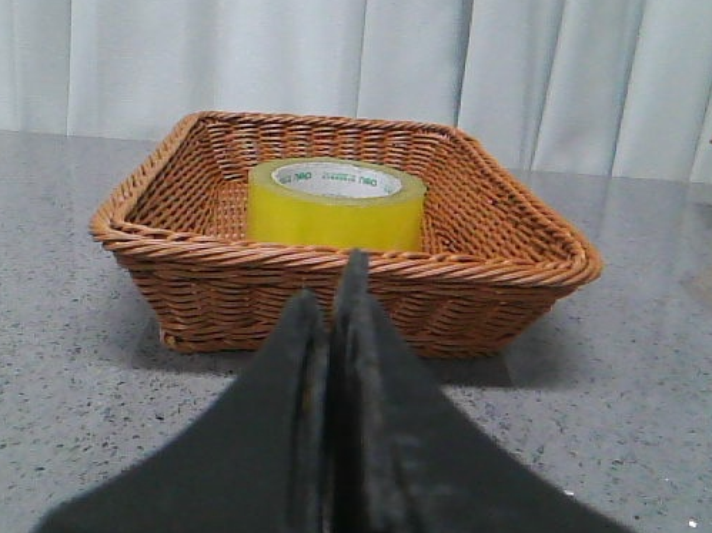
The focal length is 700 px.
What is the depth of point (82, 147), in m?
0.73
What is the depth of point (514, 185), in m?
0.46
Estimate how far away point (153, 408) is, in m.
0.30
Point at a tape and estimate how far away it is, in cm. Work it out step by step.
Pixel: (336, 201)
Edge pixels: (248, 197), (422, 209)
Span in pixels = sqrt((422 - 248)^2 + (209 - 197)^2) = 174 px
True span ≈ 10.3 cm
Depth = focal length * true span / span in pixels = 700 * 10.3 / 174 = 41.4 cm
